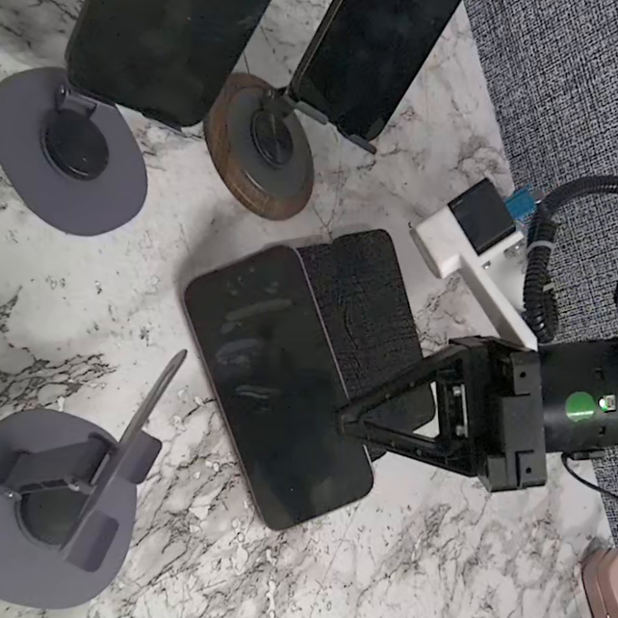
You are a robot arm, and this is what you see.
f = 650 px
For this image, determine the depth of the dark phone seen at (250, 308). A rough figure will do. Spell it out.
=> Three hundred ninety-two millimetres
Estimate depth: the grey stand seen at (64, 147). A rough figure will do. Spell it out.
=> Three hundred twenty-eight millimetres
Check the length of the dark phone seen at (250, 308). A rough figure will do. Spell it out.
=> One hundred fifty-five millimetres
